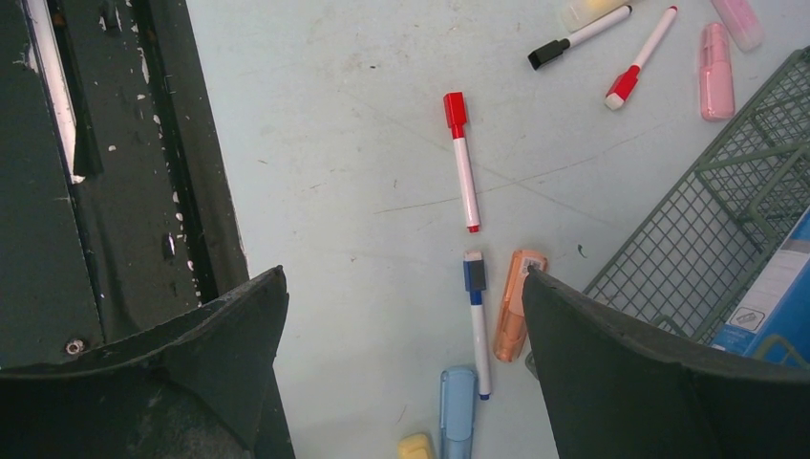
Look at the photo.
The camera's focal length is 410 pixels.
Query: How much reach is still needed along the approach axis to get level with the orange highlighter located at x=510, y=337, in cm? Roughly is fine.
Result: 5
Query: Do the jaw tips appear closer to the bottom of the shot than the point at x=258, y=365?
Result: no
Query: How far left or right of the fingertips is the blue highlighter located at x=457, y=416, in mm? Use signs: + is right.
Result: 37
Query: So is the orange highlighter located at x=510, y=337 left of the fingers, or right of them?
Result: right
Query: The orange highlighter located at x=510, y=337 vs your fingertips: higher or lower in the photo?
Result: lower
